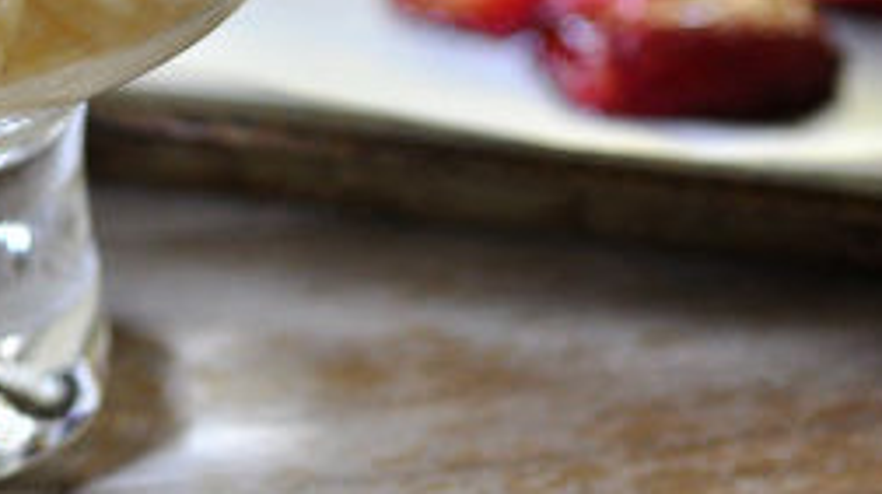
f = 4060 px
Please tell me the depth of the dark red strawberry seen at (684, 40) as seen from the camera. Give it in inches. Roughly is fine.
18 in
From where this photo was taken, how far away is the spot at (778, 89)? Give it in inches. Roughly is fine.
18 in
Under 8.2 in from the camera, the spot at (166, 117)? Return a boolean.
false
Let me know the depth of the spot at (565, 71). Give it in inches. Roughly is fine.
18 in
